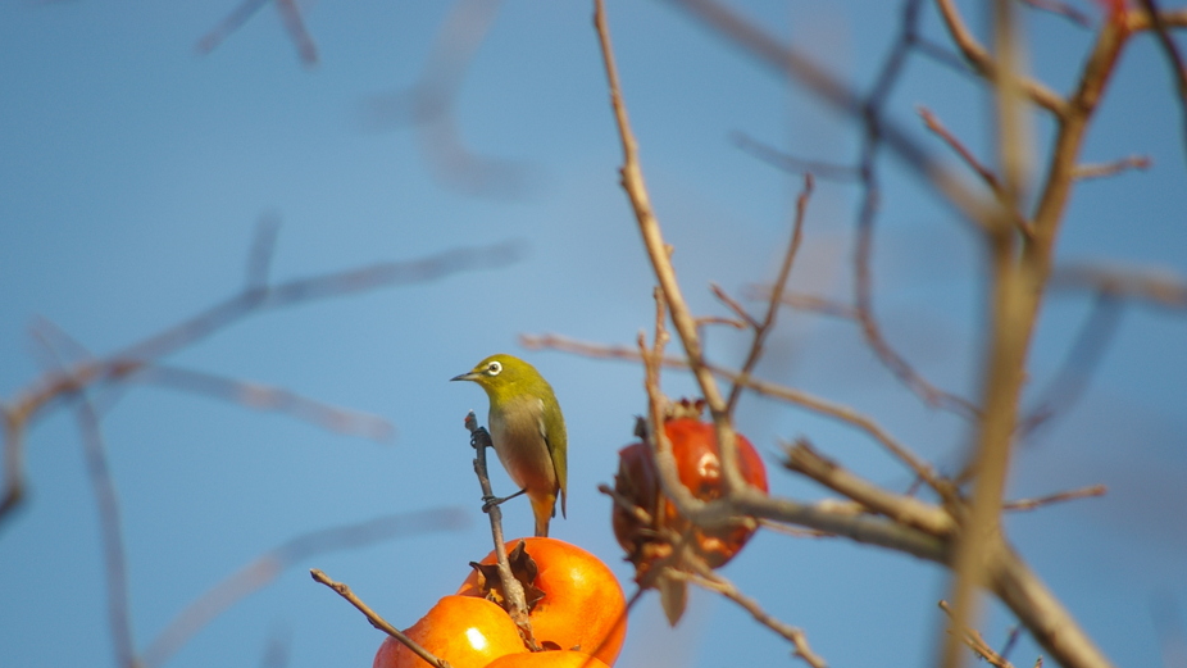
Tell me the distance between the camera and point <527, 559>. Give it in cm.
The camera is separated from point <527, 559> by 65.5 cm.
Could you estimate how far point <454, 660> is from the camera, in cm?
The depth at point <454, 660> is 58.5 cm.
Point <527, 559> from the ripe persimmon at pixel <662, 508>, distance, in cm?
The actual distance between point <527, 559> and the ripe persimmon at pixel <662, 508> is close to 8.7 cm.
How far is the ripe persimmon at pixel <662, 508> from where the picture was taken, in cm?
The z-distance from the camera to the ripe persimmon at pixel <662, 508> is 59.0 cm.
